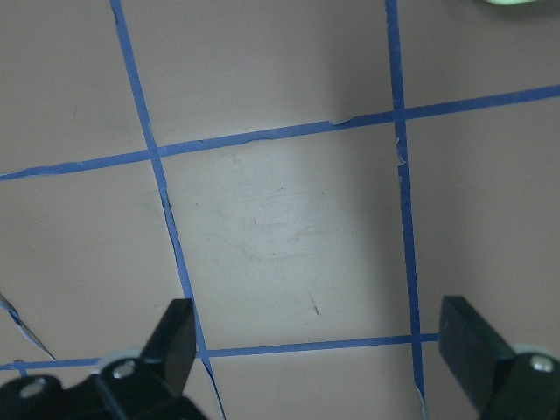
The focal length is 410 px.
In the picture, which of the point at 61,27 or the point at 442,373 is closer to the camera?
the point at 61,27

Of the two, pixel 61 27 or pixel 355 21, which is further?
pixel 61 27

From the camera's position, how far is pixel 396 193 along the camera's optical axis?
394 millimetres

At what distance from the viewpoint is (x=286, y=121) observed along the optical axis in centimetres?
38.4

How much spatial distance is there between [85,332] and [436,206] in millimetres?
418

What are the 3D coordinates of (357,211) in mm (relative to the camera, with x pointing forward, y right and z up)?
(403, 69, -3)

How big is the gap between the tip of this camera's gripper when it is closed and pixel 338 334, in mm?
307

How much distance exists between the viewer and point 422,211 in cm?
39.7

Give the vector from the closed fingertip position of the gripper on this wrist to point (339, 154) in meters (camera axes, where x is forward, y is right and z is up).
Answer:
(0.229, 0.039, 0.090)

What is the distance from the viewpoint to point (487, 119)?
367 mm

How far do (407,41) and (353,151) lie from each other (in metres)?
0.105

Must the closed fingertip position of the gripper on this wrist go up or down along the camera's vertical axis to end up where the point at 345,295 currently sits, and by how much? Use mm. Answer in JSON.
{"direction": "down", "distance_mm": 53}

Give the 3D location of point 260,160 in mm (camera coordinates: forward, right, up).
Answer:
(398, -26, 47)

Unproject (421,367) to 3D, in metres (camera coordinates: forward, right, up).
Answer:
(0.449, 0.147, -0.174)

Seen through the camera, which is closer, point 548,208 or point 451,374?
point 548,208

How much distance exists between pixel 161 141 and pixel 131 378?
33.6 cm

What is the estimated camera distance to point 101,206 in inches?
16.94

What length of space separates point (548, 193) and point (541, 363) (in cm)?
34.1

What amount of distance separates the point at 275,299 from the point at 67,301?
9.52 inches

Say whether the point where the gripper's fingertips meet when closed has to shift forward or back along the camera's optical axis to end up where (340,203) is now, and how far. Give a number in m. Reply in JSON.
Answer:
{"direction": "forward", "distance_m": 0.243}

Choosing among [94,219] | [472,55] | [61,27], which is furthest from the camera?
[94,219]

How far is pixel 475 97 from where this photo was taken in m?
0.362

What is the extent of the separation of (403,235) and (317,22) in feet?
0.706

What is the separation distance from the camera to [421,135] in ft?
1.235

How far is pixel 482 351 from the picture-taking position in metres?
0.111

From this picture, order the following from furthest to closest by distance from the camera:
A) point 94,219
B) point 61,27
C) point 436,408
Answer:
point 436,408
point 94,219
point 61,27

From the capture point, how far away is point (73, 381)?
50.6 cm
